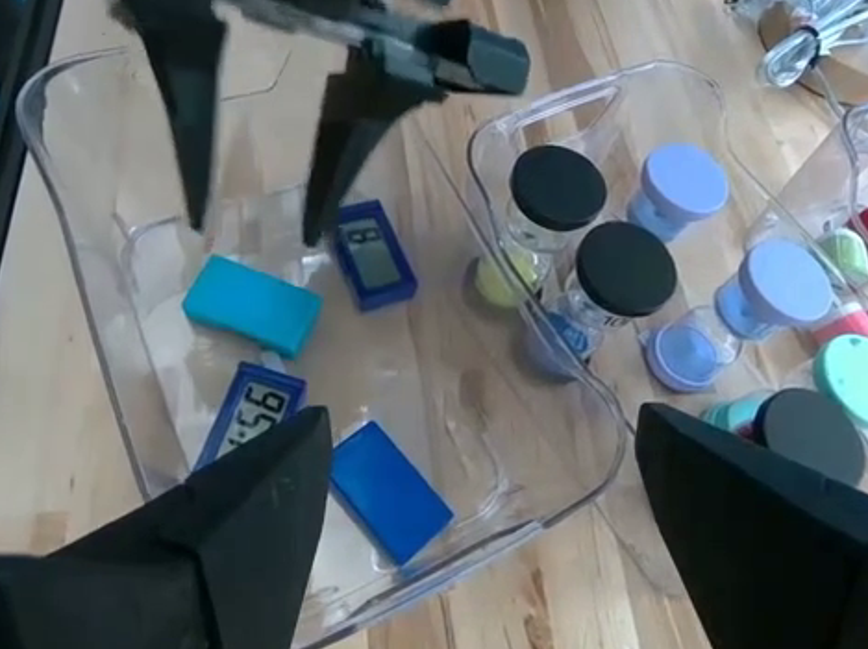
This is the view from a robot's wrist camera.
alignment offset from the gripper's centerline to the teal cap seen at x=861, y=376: 17.8 cm right, 5.9 cm down
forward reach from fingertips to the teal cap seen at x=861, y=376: 14.5 cm
